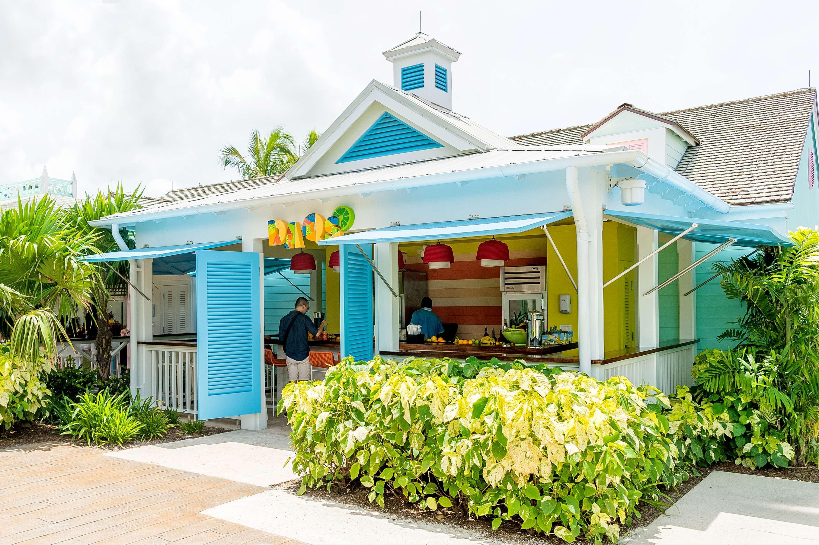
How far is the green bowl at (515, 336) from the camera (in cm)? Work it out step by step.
Edges: (501, 333), (526, 333)
Actual span ≈ 33.7 cm
Span in pixels = 526 - 501 = 25 px
Focal length ≈ 650 px
Distance = focal length × actual span / span in pixels = 650 × 33.7 / 25 = 876.2 cm
